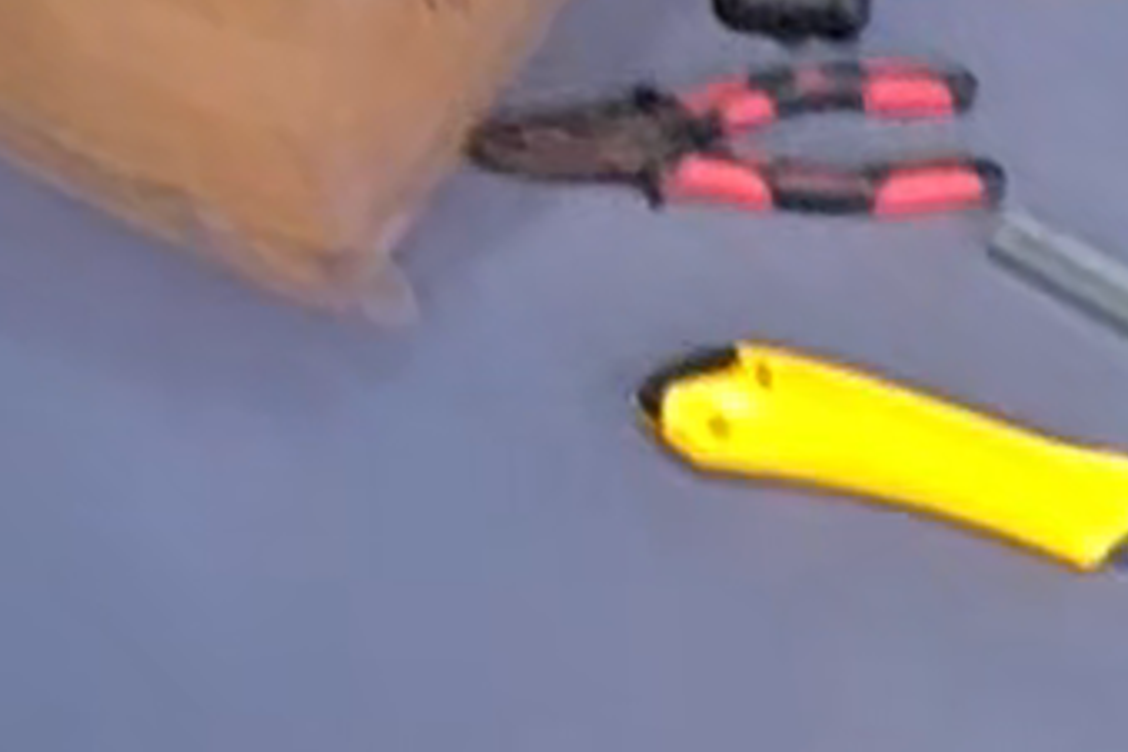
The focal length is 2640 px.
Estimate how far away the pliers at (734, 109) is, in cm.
81.4
